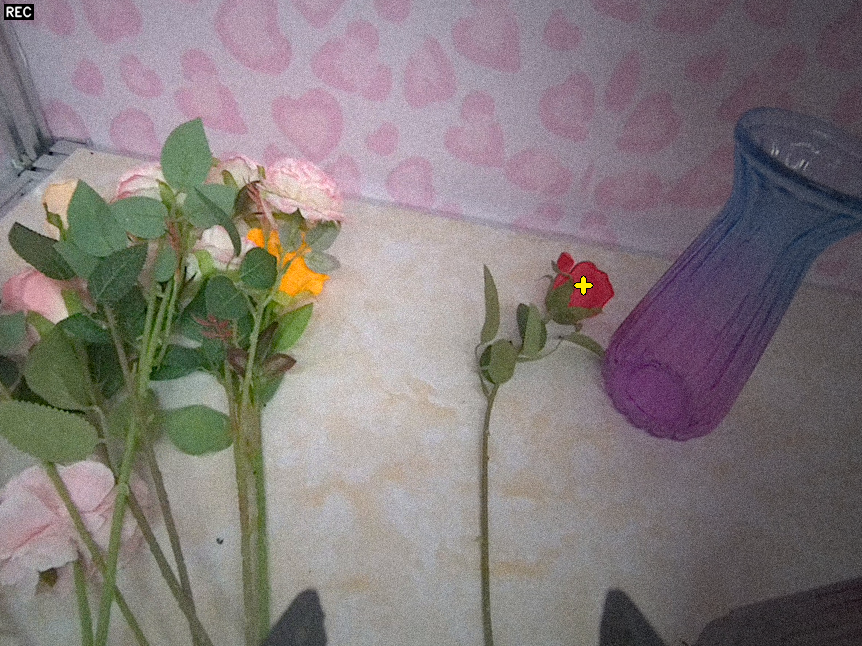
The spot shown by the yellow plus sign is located 15 inches from the end effector's fingertips.
